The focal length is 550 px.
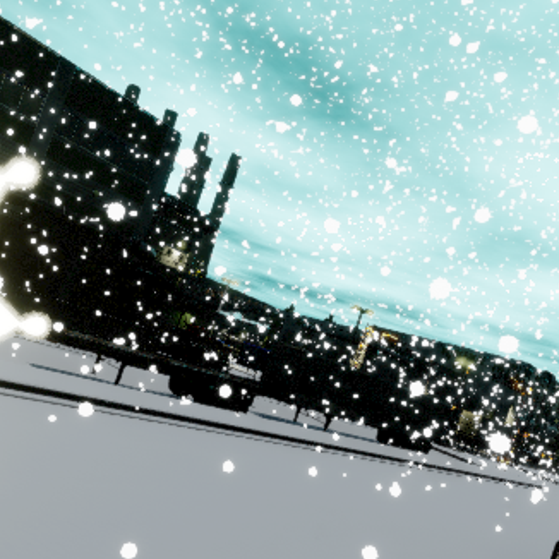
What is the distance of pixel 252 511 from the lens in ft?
33.3

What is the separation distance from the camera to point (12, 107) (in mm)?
30437

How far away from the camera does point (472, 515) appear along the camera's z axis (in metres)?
18.8

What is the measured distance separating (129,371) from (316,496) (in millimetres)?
14546

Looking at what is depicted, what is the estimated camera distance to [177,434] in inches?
585

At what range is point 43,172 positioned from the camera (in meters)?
31.9

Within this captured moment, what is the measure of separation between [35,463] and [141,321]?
23743 millimetres

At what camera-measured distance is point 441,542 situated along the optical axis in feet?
43.1

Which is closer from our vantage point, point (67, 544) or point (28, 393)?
point (67, 544)

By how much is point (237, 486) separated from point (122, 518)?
4.48m

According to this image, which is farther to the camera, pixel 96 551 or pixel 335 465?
pixel 335 465

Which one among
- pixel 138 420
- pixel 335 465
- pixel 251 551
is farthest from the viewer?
pixel 335 465

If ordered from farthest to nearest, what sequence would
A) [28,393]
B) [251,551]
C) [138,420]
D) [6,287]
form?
[6,287] > [138,420] > [28,393] > [251,551]

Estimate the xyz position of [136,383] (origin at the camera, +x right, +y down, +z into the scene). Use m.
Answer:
(-6.50, 4.75, 23.84)

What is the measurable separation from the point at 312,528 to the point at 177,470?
3031 mm

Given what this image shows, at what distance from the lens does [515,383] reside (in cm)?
6090

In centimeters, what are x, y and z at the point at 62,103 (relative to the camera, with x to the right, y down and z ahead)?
(-1273, -1002, 3205)

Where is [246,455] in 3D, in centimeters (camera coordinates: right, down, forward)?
(-102, 513, 1538)

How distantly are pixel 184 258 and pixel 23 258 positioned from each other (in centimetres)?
3246

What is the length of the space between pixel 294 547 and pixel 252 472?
4.68m

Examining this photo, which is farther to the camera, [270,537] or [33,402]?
[33,402]

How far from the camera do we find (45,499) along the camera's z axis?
719cm

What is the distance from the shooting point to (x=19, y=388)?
42.6ft
